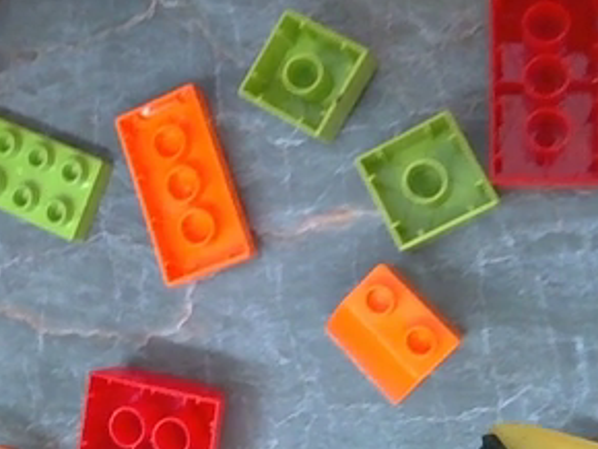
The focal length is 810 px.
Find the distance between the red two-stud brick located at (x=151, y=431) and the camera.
About 264 mm

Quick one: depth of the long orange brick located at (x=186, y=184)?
About 280 mm

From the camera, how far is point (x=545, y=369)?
About 255 mm

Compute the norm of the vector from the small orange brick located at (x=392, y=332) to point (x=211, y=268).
About 66 mm

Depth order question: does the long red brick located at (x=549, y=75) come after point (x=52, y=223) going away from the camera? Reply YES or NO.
NO

